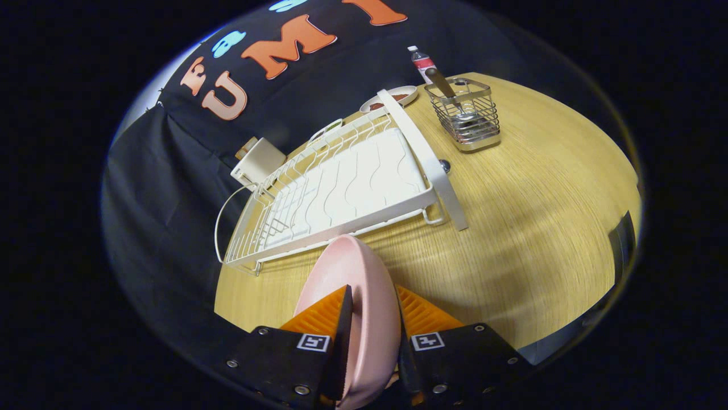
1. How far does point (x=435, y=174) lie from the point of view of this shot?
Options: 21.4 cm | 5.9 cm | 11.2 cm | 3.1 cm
11.2 cm
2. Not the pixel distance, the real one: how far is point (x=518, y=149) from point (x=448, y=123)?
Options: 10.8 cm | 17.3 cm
10.8 cm
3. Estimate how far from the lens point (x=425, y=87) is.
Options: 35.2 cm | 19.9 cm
19.9 cm
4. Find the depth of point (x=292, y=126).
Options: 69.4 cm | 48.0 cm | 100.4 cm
69.4 cm
